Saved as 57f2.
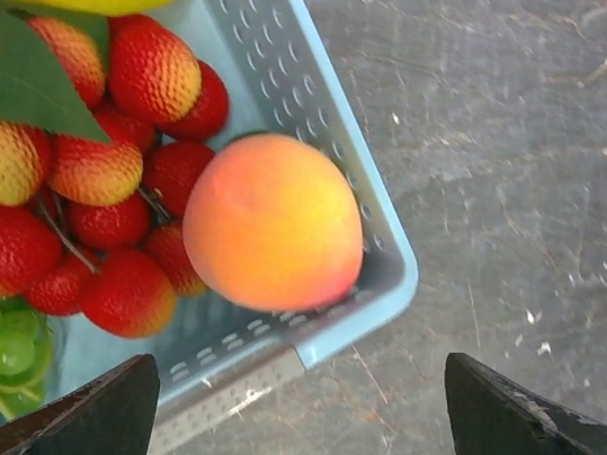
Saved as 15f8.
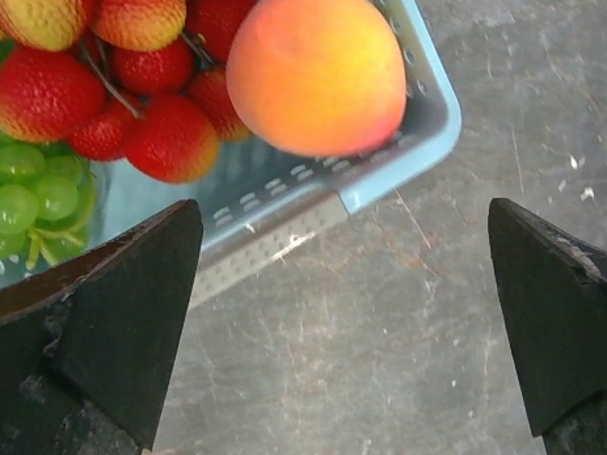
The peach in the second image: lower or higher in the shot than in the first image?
higher

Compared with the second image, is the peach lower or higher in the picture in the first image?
lower

